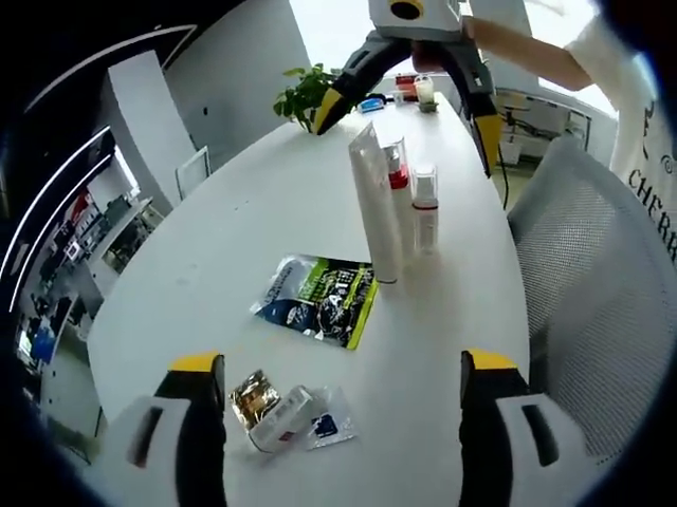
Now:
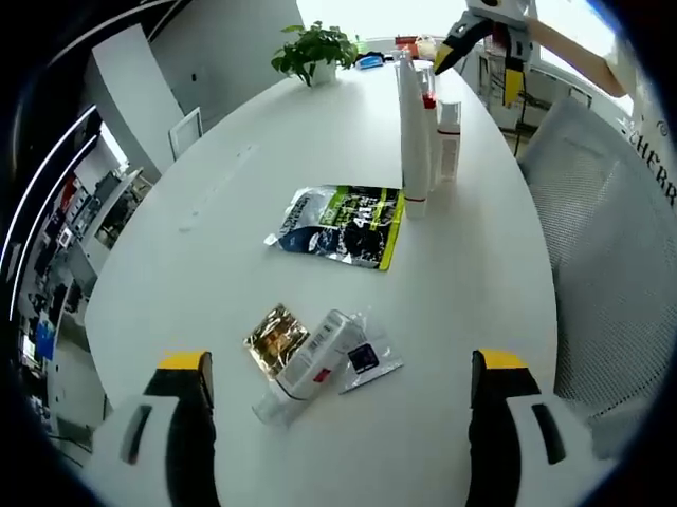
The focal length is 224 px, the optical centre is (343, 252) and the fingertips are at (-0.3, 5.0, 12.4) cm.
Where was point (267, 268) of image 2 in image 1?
[250, 335]
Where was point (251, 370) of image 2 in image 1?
[232, 420]
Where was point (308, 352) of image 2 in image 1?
[274, 417]
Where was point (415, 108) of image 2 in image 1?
[374, 195]
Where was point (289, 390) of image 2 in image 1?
[258, 444]
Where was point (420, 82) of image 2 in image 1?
[389, 160]
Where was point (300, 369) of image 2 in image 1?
[267, 430]
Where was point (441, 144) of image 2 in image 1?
[418, 219]
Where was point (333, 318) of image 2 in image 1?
[297, 394]
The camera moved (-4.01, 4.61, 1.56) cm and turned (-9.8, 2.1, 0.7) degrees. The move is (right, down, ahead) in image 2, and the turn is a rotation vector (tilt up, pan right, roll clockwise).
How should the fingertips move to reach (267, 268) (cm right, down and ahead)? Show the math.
In image 1: (250, 335)
Lens distortion: too large to triangulate
Depth by eye: about 26.2 cm
Right of the camera: about -9.3 cm
Down from the camera: about 1.9 cm
From the fingertips = (right, down, depth) - fingertips = (-9.3, 1.9, 26.2) - (-0.3, 5.0, 12.4) = (-9.0, -3.1, 13.8) cm
Between the fingers? no
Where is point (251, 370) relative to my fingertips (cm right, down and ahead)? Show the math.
In image 1: (232, 420)
Lens distortion: too large to triangulate
Depth by eye: about 19.4 cm
Right of the camera: about -9.5 cm
Down from the camera: about 12.1 cm
From the fingertips = (right, down, depth) - fingertips = (-9.5, 12.1, 19.4) - (-0.3, 5.0, 12.4) = (-9.2, 7.1, 7.0) cm
Between the fingers? no
